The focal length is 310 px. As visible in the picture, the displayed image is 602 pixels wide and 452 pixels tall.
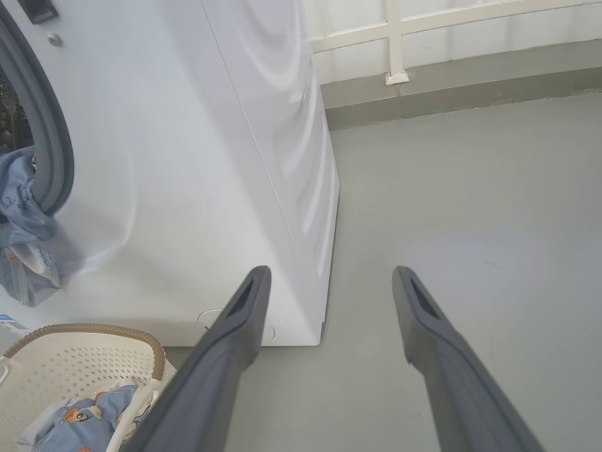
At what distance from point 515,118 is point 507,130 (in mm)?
59

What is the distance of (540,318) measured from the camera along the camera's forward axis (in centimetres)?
38.7

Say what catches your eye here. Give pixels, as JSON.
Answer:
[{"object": "round cap", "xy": [212, 316]}]

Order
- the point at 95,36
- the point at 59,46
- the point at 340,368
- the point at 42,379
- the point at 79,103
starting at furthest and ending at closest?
the point at 42,379, the point at 340,368, the point at 79,103, the point at 59,46, the point at 95,36

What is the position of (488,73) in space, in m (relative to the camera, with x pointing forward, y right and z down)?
(0.808, 0.521, -0.425)

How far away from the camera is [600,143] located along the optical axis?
58.2 cm

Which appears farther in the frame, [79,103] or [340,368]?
[340,368]

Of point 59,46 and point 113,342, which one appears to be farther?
point 113,342

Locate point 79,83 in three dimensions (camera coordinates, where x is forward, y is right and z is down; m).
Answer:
(0.228, -0.162, -0.105)

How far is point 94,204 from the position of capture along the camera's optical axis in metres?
0.32

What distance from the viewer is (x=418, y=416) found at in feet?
1.15

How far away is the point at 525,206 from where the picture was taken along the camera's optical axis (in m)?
0.53

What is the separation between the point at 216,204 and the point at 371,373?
0.30 meters

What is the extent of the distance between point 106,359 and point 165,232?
0.31 metres

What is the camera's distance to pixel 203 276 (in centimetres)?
34.8

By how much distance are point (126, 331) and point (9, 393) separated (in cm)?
20.5

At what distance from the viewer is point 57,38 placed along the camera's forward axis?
208 mm

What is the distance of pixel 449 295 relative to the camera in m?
0.45
